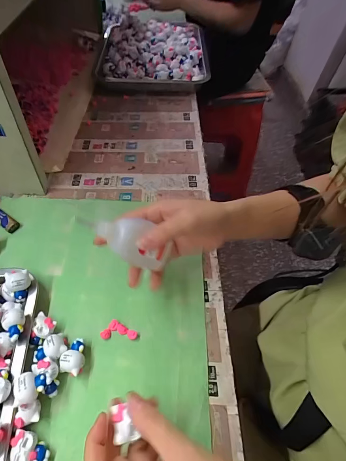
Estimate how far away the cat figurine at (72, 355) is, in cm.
28.6
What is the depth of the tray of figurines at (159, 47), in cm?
65.1
